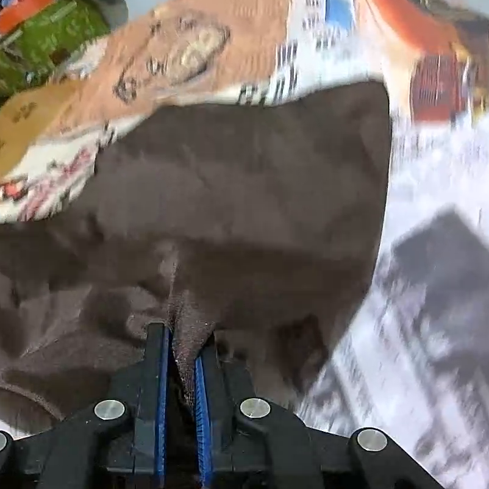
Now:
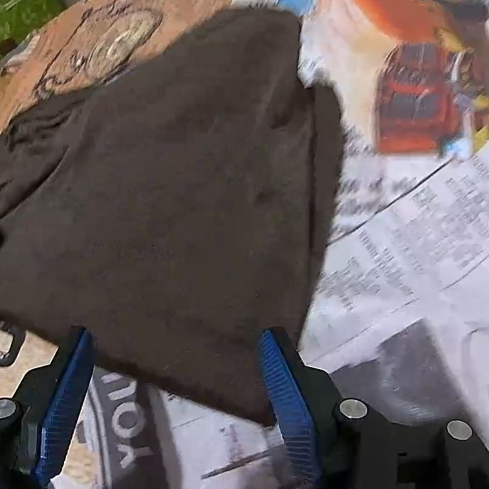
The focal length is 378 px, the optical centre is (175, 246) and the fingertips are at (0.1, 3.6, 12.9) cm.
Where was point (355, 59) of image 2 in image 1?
[391, 65]
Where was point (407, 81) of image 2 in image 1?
[430, 81]
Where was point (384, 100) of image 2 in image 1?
[415, 94]
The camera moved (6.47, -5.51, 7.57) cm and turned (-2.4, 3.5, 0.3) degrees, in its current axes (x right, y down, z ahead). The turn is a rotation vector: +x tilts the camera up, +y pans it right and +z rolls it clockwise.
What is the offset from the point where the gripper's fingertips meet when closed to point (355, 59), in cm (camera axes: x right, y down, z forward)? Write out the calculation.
In image 1: (391, 65)
Lens distortion: too large to triangulate
Estimated depth ~ 18.9 cm
Right of the camera ~ 10.9 cm
Down from the camera ~ -11.4 cm
Offset = (right, down, depth) - fingertips = (10.9, -11.4, 18.9) - (0.1, 3.6, 12.9) = (10.8, -15.0, 6.0) cm
Is that point where the fingertips would close? no
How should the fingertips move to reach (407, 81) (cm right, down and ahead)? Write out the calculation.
In image 1: (430, 81)
Lens distortion: too large to triangulate
Estimated depth ~ 16.3 cm
Right of the camera ~ 12.7 cm
Down from the camera ~ -9.1 cm
Offset = (right, down, depth) - fingertips = (12.7, -9.1, 16.3) - (0.1, 3.6, 12.9) = (12.6, -12.7, 3.4) cm
Is that point where the fingertips would close? no
